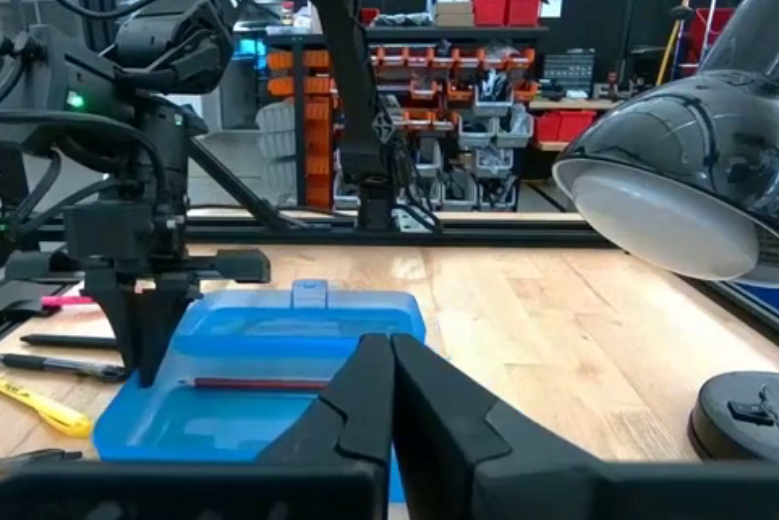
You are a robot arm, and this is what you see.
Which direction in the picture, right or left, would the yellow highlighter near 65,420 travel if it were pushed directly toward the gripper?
Right.
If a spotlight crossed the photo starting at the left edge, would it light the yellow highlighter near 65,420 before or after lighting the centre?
Before.
